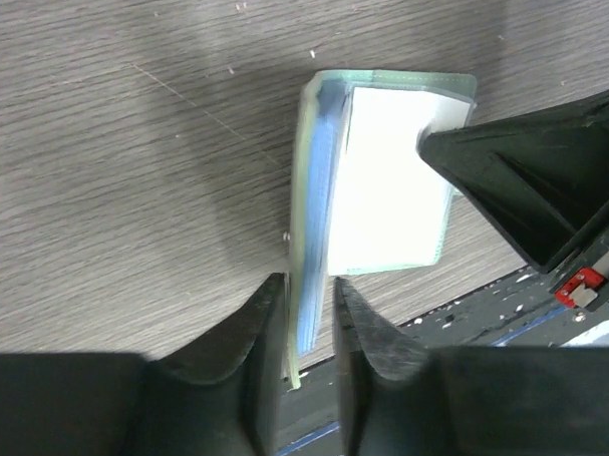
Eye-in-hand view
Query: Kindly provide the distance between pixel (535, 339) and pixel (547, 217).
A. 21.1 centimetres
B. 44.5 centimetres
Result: A
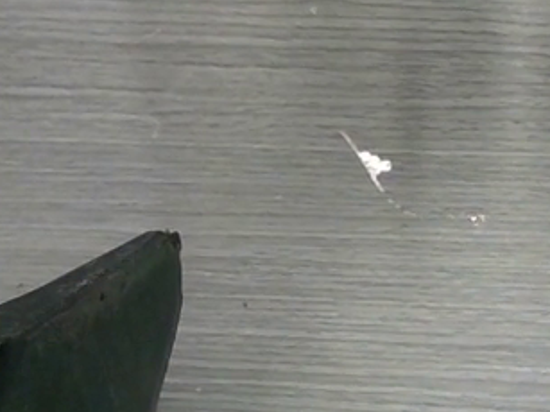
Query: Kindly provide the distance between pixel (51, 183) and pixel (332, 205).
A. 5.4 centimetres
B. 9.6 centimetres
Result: B
